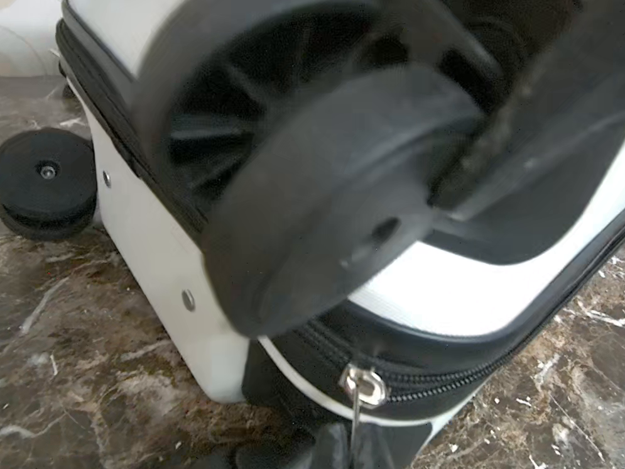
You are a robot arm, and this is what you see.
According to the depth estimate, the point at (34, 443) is 21.4 cm from the camera.
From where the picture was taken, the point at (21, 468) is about 20.7 cm away.
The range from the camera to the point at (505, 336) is 14.6 cm.
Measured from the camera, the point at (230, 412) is 24.2 cm away.
